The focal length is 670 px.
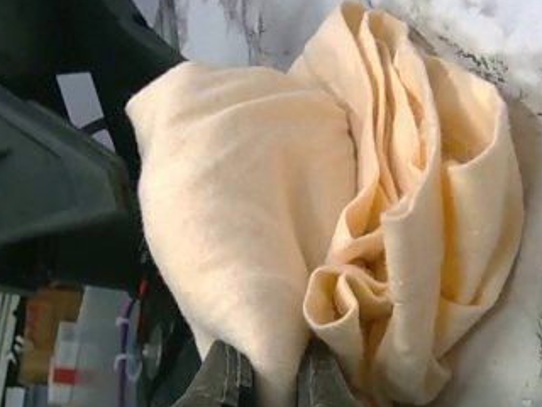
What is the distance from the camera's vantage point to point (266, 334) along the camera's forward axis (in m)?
0.13

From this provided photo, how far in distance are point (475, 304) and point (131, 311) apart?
412 mm

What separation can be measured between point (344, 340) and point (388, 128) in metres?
0.05

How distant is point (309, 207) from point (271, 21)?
0.17m

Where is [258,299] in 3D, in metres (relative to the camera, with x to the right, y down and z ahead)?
(-0.002, 0.019, 0.132)

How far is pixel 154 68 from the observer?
24.7cm

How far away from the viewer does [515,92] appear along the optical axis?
0.13 m

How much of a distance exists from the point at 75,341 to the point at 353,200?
75.6cm

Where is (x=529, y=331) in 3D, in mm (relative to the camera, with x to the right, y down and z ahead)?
(46, 23, 114)

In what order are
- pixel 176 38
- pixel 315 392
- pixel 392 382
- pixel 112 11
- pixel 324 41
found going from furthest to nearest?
pixel 176 38 > pixel 112 11 > pixel 324 41 > pixel 392 382 > pixel 315 392

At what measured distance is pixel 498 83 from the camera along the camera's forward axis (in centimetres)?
13.7

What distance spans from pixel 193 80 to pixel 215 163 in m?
0.03

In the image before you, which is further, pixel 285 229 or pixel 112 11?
pixel 112 11

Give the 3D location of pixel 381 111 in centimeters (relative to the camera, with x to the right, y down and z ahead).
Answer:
(2.5, -2.1, 15.1)

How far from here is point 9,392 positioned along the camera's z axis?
2.35m

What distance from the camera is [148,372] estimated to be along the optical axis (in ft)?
1.23

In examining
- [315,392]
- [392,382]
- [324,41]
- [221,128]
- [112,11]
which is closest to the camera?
[315,392]

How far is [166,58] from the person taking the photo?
245mm

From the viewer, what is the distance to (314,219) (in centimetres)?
14.8

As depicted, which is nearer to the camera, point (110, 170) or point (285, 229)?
point (285, 229)

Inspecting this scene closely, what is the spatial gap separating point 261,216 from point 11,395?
247.4 centimetres

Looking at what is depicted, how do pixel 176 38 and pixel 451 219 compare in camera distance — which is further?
pixel 176 38

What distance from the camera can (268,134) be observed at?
156 mm
